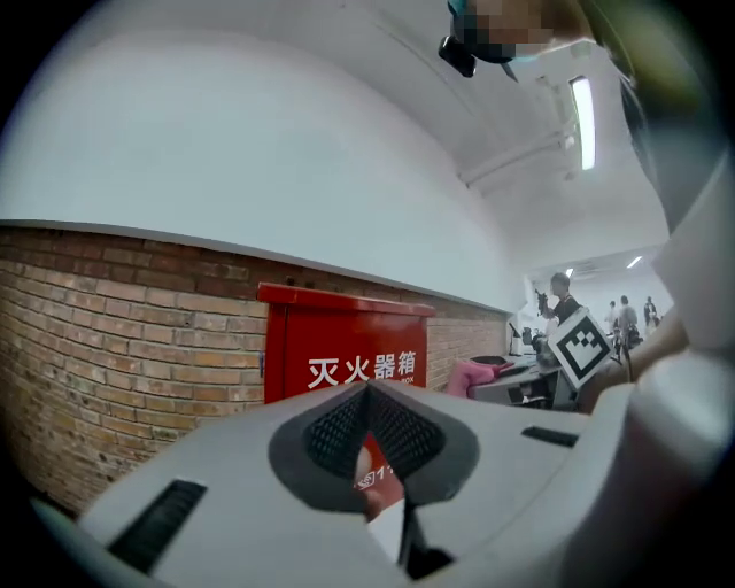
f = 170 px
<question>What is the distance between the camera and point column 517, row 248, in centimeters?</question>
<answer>Approximately 266.5 cm.</answer>
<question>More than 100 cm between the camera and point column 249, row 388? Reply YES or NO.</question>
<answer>NO.</answer>
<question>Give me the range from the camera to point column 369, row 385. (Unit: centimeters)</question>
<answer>Approximately 10.3 cm.</answer>
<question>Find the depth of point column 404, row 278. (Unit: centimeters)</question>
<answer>Approximately 80.2 cm.</answer>
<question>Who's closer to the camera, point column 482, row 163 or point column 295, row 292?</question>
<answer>Point column 295, row 292.</answer>
